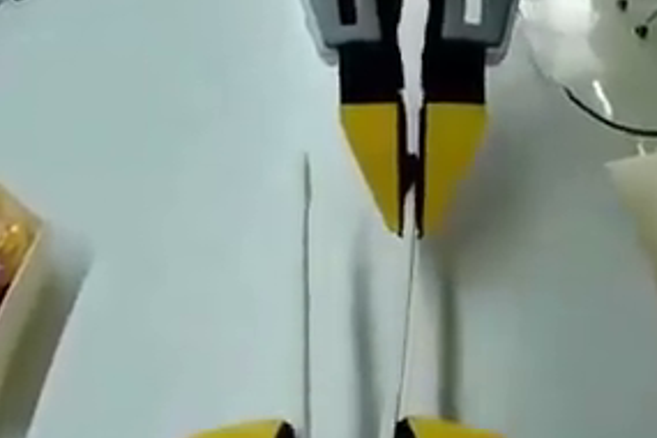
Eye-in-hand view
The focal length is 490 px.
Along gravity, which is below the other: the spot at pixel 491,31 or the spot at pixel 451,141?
The spot at pixel 451,141 is lower.
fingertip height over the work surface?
I'd estimate 0.042 m.
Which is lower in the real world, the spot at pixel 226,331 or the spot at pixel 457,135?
It's the spot at pixel 226,331.
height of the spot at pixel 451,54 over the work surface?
Its height is 0.086 m.
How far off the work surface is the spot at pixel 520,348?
It's 0.000 m up.
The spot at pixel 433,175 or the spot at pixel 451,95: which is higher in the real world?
The spot at pixel 451,95 is higher.
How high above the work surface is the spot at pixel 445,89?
Its height is 0.077 m.
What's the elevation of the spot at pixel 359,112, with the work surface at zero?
It's 0.073 m up.
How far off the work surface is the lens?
It's 0.163 m up.
